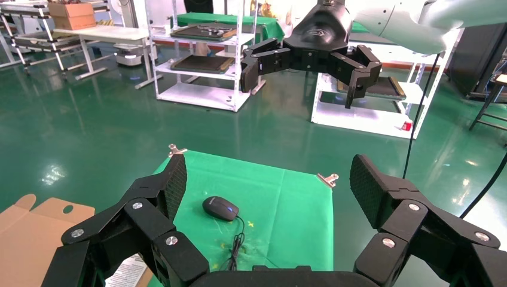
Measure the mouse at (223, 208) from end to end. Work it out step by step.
Physical span ≈ 10.1 cm
Endpoints: (202, 202), (237, 213)
Span in pixels = √((237 − 202)² + (213 − 202)²) = 37 px
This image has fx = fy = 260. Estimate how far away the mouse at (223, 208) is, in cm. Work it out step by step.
Distance from the camera = focal length × physical span / span in pixels = 260 × 10.1 / 37 = 71.0 cm
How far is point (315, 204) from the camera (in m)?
0.79
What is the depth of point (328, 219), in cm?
74.6
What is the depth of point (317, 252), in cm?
65.9
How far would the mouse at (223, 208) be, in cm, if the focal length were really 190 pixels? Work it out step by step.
Distance from the camera = focal length × physical span / span in pixels = 190 × 10.1 / 37 = 51.9 cm
